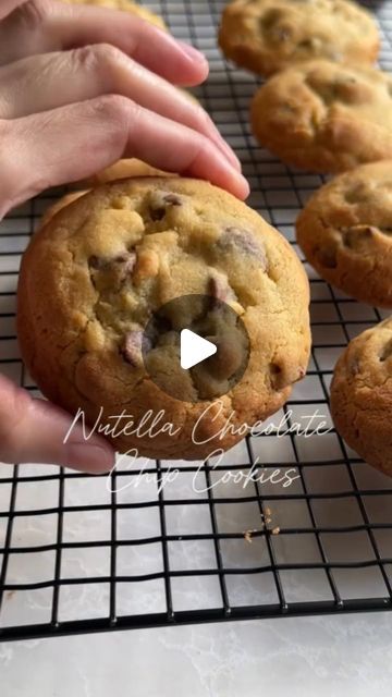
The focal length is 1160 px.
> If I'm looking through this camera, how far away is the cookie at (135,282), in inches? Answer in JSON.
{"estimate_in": 11.6}
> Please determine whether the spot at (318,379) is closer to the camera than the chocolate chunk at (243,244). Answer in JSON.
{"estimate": false}
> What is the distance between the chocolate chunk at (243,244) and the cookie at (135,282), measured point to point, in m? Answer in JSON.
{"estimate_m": 0.031}
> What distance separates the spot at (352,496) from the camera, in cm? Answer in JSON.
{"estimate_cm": 33.4}
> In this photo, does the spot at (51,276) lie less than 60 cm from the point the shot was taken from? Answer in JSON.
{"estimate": true}
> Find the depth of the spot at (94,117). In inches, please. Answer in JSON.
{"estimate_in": 12.2}
